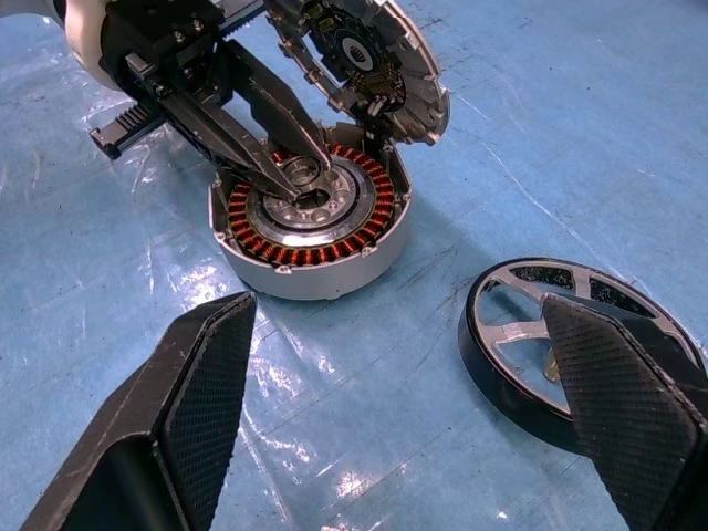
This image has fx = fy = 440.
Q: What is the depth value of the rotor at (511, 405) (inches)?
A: 5.9 inches
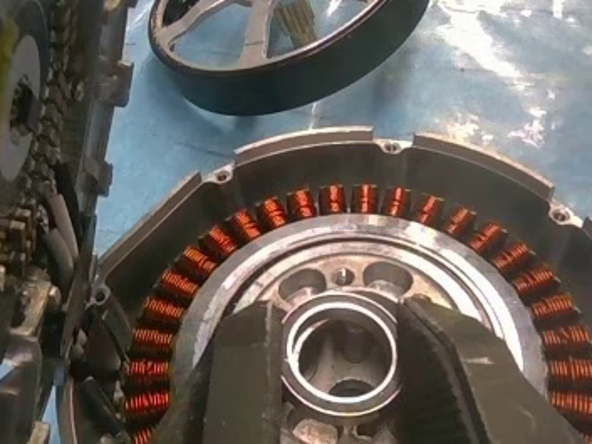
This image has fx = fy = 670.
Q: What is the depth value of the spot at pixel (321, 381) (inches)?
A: 4.0 inches
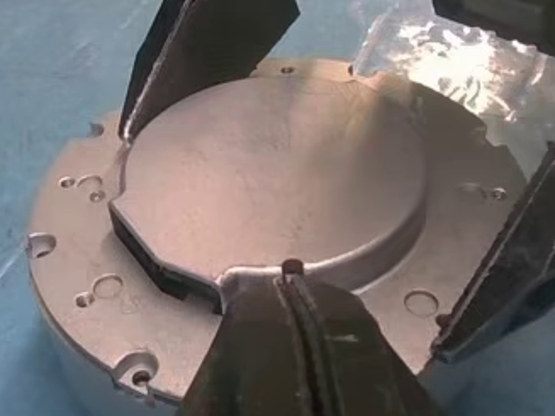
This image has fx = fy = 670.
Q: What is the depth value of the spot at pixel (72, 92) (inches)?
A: 8.8 inches
